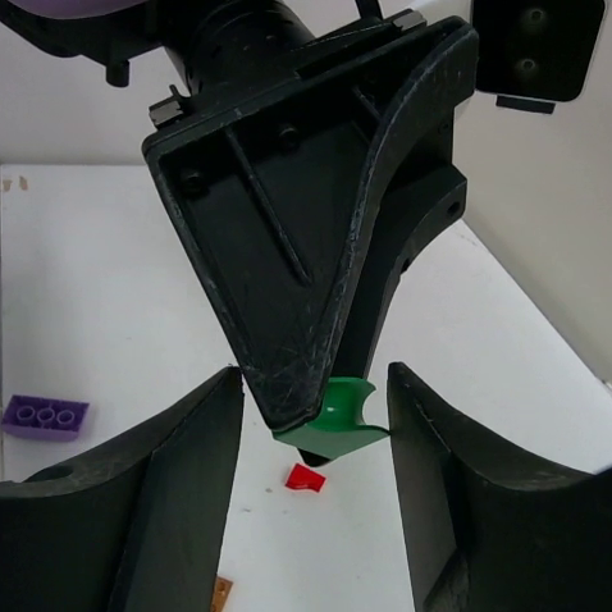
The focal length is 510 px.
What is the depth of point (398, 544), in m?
0.456
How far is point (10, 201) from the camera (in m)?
0.625
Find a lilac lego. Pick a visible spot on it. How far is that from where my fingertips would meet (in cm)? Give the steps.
Where the fingertips would meet: at (315, 376), depth ≈ 14.9 cm
Lilac lego: at (30, 416), depth ≈ 43.7 cm
Ahead = object depth - fingertip depth = 43.7 - 14.9 = 28.8 cm
Right of the fingertips ≈ -25.9 cm
Down from the fingertips ≈ 7.3 cm
Total distance = sqrt(ahead^2 + right^2 + down^2) = sqrt(28.8^2 + (-25.9)^2 + 7.3^2) = 39.4 cm
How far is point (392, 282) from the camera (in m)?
0.179
